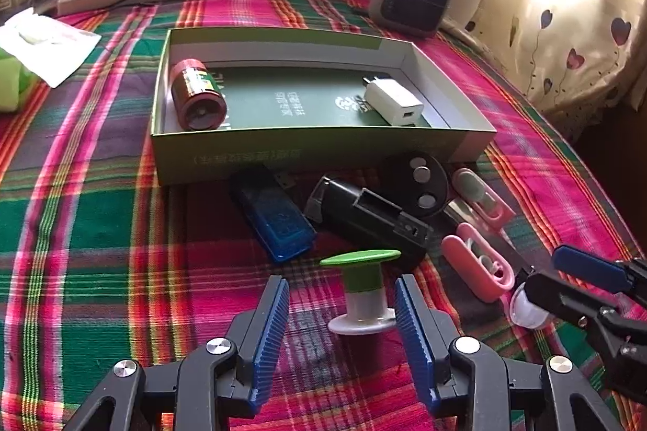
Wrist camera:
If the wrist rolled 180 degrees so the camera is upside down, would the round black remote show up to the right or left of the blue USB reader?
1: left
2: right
1
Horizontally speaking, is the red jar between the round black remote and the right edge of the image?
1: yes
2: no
2
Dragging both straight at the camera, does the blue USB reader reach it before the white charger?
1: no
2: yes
2
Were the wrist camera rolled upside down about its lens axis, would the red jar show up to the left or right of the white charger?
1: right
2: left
1
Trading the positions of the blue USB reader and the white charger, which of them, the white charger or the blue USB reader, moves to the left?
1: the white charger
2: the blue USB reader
1
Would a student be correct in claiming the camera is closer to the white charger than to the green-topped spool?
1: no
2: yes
1
